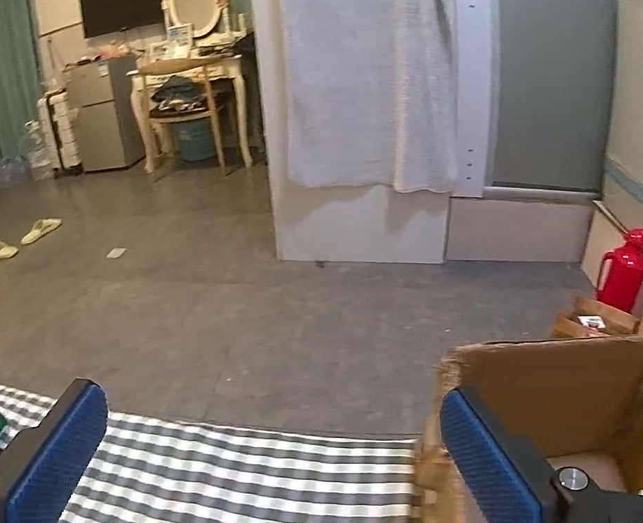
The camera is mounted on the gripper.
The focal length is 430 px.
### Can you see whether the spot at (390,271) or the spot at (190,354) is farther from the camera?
spot at (390,271)

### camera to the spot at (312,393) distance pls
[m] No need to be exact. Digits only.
1.0

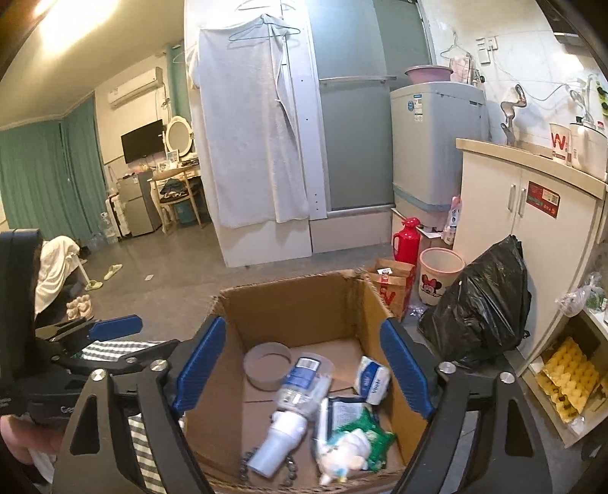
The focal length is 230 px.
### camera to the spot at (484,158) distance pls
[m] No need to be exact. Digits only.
0.7

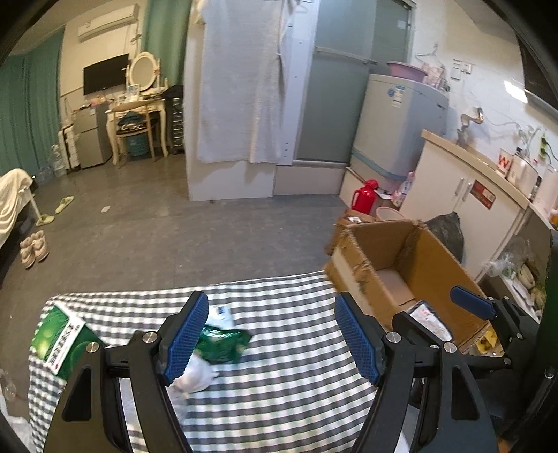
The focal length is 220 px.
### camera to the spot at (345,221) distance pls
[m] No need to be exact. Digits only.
1.0

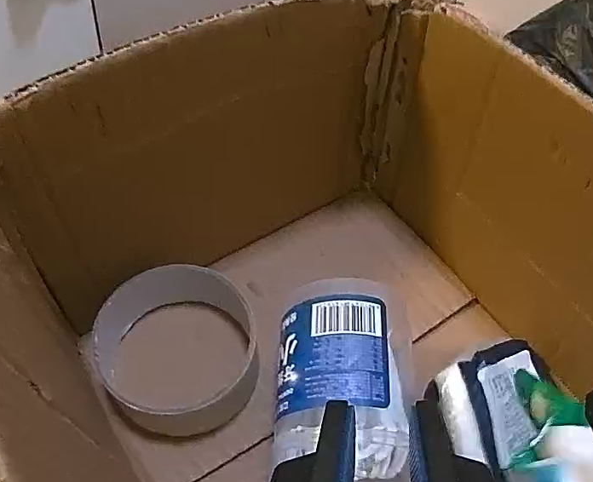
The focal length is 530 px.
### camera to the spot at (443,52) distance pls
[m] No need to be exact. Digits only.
0.2

